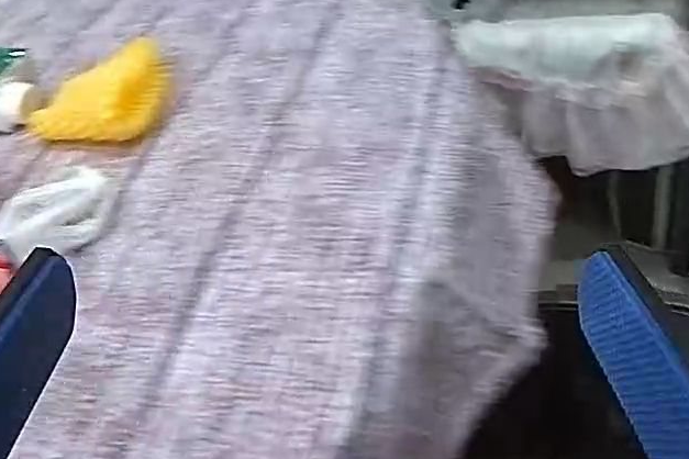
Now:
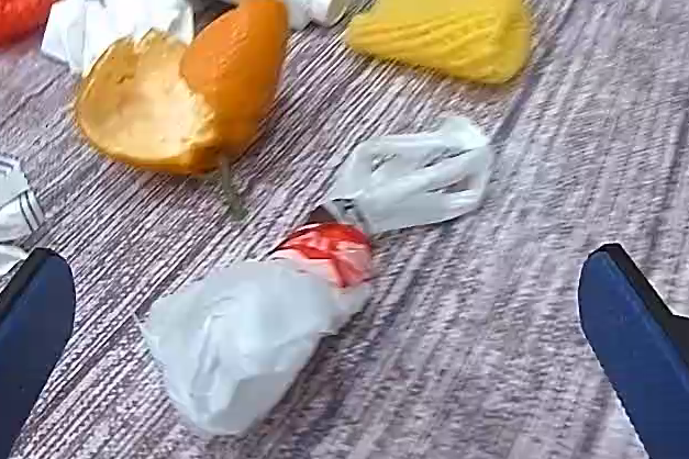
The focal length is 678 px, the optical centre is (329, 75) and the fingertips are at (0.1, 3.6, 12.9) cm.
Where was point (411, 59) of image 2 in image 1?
[69, 136]
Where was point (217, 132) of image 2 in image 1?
out of view
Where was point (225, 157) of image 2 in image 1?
out of view
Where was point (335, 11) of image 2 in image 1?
[27, 112]
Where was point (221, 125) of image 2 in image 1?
out of view
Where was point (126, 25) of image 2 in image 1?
out of view
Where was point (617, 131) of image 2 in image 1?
[218, 153]
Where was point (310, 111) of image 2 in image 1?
[6, 190]
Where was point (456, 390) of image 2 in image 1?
[76, 357]
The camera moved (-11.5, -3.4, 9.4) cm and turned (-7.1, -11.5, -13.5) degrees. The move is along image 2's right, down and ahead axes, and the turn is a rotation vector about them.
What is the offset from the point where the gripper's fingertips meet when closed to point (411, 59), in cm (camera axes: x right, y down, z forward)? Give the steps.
In image 1: (69, 136)
Lens distortion: too large to triangulate
Depth: about 32.6 cm
Right of the camera = (x - centre x) * depth / focal length = (411 - 329) * 32.6 / 678 = 3.9 cm
Down from the camera = (y - centre y) * depth / focal length = (59 - 75) * 32.6 / 678 = -0.8 cm
From the fingertips = (right, down, depth) - fingertips = (3.9, -0.8, 32.6) - (0.1, 3.6, 12.9) = (3.8, -4.4, 19.7) cm
Is that point where the fingertips would close? no
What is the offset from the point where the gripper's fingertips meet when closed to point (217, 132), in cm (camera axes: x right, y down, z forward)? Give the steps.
In image 1: out of view, so can't triangulate
Depth: about 26.8 cm
Right of the camera = (x - centre x) * depth / focal length = (217 - 329) * 26.8 / 678 = -4.4 cm
Down from the camera = (y - centre y) * depth / focal length = (132 - 75) * 26.8 / 678 = 2.3 cm
From the fingertips = (right, down, depth) - fingertips = (-4.4, 2.3, 26.8) - (0.1, 3.6, 12.9) = (-4.5, -1.3, 13.9) cm
Is that point where the fingertips would close? no
